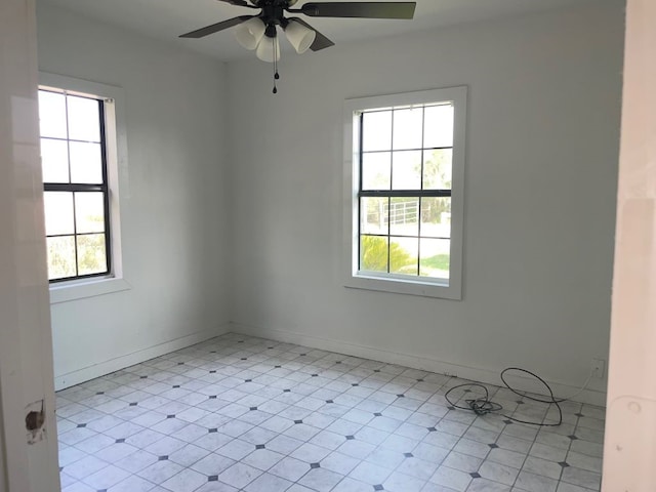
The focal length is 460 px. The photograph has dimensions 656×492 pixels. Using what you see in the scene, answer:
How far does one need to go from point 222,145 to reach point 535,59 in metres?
3.00

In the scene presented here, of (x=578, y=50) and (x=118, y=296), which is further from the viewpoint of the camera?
(x=118, y=296)

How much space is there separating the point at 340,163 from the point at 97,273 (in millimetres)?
2287

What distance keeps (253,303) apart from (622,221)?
4.58 meters

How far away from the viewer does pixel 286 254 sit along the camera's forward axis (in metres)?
4.62

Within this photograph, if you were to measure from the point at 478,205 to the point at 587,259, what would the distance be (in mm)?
858

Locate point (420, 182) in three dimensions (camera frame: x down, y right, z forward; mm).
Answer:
(-540, 794, 3939)

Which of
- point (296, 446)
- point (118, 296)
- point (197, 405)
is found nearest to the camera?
point (296, 446)

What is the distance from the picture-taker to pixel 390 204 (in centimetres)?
411

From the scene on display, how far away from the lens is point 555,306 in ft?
11.1

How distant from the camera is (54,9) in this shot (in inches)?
130

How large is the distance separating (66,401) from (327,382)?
1930mm

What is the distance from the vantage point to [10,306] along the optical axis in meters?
0.67

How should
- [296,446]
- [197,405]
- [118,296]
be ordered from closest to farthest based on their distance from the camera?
[296,446] < [197,405] < [118,296]

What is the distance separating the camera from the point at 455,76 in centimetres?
362

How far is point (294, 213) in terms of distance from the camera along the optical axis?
4516 mm

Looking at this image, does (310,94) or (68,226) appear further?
(310,94)

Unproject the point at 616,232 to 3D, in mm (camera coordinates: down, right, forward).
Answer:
(-15, 312, 497)

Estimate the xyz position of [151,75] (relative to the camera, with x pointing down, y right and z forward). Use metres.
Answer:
(-1.50, -1.55, 4.04)

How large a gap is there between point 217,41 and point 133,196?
1.55 m

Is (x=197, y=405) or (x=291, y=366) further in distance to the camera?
(x=291, y=366)

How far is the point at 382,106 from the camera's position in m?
3.92

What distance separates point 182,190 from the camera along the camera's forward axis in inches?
174
